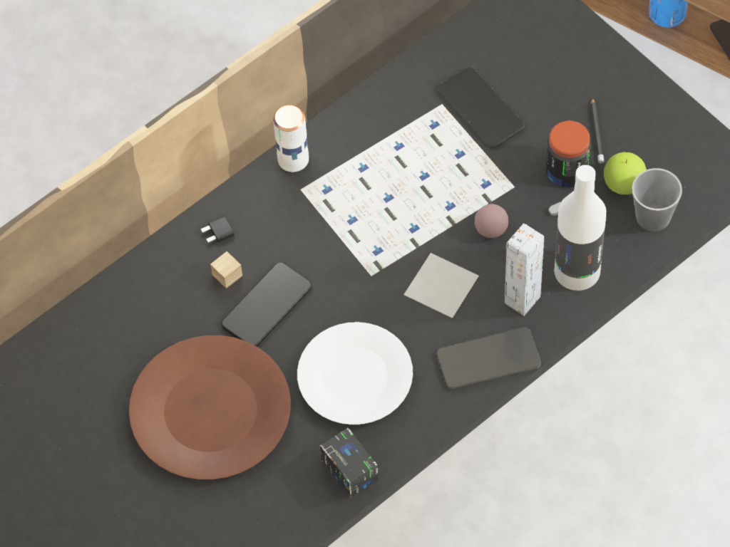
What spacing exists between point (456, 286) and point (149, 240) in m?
0.525

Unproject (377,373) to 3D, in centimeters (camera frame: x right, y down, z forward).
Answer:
(2.0, 16.3, 396.7)

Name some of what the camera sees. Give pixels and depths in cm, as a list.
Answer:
- cup (655, 198): 410.5 cm
- can (291, 138): 407.7 cm

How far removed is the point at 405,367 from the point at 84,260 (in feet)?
2.040

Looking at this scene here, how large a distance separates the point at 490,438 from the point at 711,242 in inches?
25.40

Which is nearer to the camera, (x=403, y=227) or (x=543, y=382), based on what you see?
(x=403, y=227)

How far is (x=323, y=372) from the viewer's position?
3971 mm

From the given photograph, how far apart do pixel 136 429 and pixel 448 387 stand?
50.6 cm

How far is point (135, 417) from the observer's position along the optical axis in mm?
3927

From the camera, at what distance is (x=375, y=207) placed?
4.131 metres

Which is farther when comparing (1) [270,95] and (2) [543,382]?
(2) [543,382]

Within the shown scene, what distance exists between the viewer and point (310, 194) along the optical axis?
4.148 metres

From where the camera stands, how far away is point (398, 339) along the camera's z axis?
398.3 centimetres

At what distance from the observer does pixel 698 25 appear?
17.449 feet

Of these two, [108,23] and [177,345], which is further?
[108,23]

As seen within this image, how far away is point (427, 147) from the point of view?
4189mm

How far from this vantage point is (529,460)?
189.42 inches

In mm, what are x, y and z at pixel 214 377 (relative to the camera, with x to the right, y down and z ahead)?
(-245, 170, 3972)
